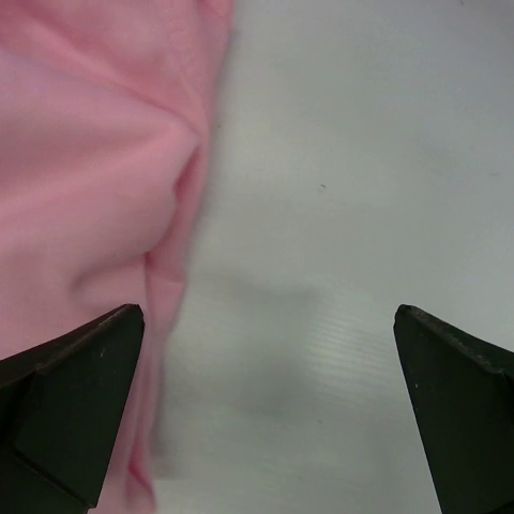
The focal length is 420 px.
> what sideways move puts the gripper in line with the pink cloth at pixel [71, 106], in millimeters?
70 mm left
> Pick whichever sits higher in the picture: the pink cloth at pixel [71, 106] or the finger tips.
the pink cloth at pixel [71, 106]
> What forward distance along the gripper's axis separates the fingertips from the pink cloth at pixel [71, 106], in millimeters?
56 mm
